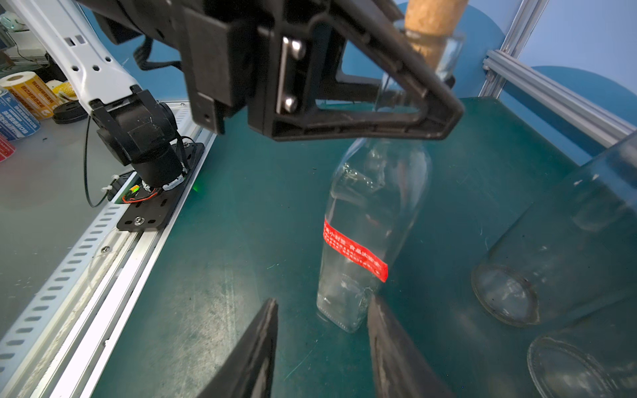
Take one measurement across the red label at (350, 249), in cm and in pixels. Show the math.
True span ≈ 5.2 cm
Opposite edges: (323, 230), (387, 275)
Apparent span = √((387 - 323)² + (275 - 230)²) = 78 px
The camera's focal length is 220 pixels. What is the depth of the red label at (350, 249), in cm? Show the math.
Distance from the camera = focal length × true span / apparent span = 220 × 5.2 / 78 = 14.7 cm
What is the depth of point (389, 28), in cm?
7.2
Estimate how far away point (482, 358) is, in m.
0.234
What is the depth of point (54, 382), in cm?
22.7
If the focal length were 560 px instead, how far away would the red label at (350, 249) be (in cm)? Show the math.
Distance from the camera = focal length × true span / apparent span = 560 × 5.2 / 78 = 37.3 cm
